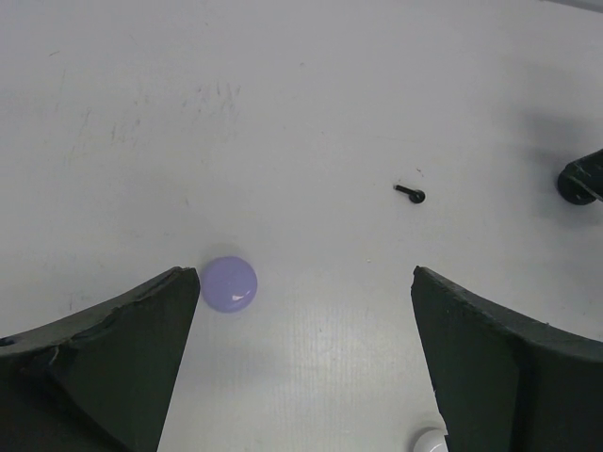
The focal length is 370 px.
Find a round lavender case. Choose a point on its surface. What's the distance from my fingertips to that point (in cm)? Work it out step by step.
Where the fingertips would meet: pixel (302, 274), depth ≈ 14.9 cm
Round lavender case: pixel (229, 280), depth ≈ 31.6 cm
Ahead = object depth − fingertip depth = 31.6 − 14.9 = 16.7 cm
Right of the fingertips ≈ -6.2 cm
Down from the fingertips ≈ 2.5 cm
Straight-line distance = √(ahead² + right² + down²) = √(16.7² + (-6.2)² + 2.5²) = 18.0 cm
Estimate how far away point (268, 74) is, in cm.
39.8
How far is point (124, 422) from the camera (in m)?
0.092
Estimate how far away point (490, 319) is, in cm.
8.9
